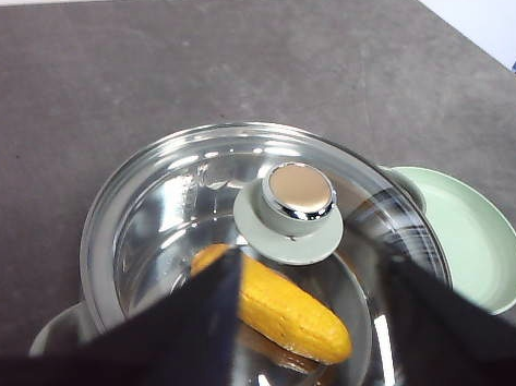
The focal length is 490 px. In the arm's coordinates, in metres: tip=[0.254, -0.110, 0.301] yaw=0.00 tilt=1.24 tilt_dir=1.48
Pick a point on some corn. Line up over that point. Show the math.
Corn: at (284, 306)
Going straight down, the gripper lands: below the picture
Offset right in the picture: about 0.024 m
Offset up in the picture: about 0.098 m
Picture right, in the arm's axes = (cos(yaw), sin(yaw)) = (cos(0.00), sin(0.00)) = (1.000, 0.000)
Picture up, in the arm's axes = (-sin(yaw), cos(yaw)) = (0.000, 1.000)
Move = offset right * picture right + offset up * picture up = 0.024 * (1.000, 0.000) + 0.098 * (0.000, 1.000) = (0.024, 0.098) m
New position = tip + move = (0.254, -0.110) + (0.024, 0.098) = (0.278, -0.012) m
Length of the move = sqrt(0.024^2 + 0.098^2) = 0.101 m
Lined up before moving (within 0.02 m)? 0.101 >= 0.02, so no
